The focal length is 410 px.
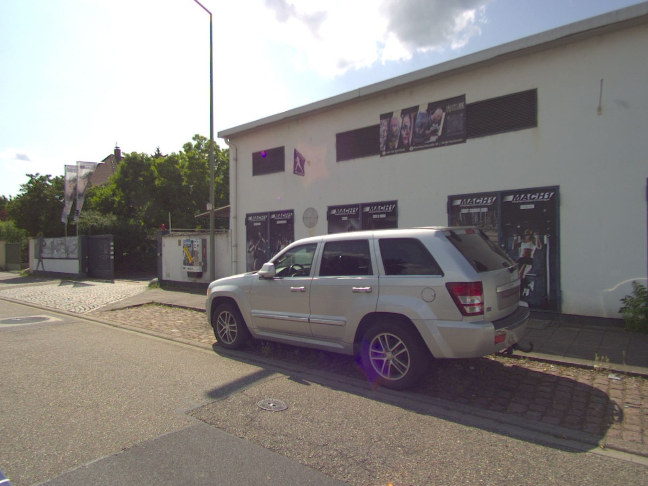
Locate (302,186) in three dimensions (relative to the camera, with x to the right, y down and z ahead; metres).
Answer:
(-0.54, -1.39, 10.31)

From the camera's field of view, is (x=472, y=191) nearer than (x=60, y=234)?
Yes

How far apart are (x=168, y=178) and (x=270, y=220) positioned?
14.2 meters

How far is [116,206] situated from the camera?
22107 mm

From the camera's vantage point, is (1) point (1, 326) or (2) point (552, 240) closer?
(2) point (552, 240)

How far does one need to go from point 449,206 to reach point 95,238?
16.5 metres

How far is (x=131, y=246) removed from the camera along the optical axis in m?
20.3

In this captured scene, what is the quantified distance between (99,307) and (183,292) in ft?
9.11

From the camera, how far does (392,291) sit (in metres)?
4.40

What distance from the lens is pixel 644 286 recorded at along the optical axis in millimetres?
6426

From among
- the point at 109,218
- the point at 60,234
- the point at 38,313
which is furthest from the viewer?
the point at 60,234

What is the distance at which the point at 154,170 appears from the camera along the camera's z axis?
23047 millimetres

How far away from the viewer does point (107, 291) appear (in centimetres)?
1373

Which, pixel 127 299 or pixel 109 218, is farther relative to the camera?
pixel 109 218

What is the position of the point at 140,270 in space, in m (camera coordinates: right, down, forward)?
(-9.80, 1.44, 21.14)

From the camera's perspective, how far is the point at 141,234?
68.0 feet

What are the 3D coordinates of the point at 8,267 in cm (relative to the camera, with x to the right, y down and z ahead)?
(-2217, 165, 2712)

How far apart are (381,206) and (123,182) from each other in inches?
699

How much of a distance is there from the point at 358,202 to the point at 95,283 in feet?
43.7

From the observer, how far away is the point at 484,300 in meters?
4.03

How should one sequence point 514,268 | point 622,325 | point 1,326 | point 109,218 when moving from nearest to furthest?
point 514,268 → point 622,325 → point 1,326 → point 109,218

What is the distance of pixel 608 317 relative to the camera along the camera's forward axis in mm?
6682

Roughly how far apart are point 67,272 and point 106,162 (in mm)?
26573
